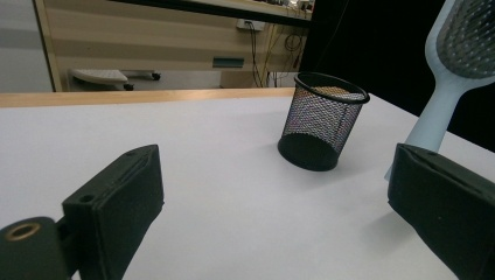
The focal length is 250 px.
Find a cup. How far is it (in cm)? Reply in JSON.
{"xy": [328, 99], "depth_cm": 26.5}
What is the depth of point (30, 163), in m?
0.237
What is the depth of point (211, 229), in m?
0.211
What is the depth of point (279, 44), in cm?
167.0
